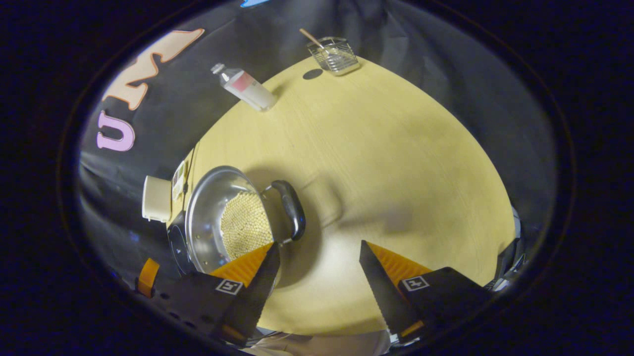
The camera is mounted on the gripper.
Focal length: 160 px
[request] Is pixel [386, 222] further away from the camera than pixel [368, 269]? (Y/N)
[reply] Y.
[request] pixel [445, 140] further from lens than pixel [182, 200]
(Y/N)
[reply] N.
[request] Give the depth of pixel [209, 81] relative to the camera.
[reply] 12.1 inches.
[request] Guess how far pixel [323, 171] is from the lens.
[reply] 9.1 inches.
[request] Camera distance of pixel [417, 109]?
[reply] 7.4 inches.
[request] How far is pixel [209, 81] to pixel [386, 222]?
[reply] 23.8 inches.
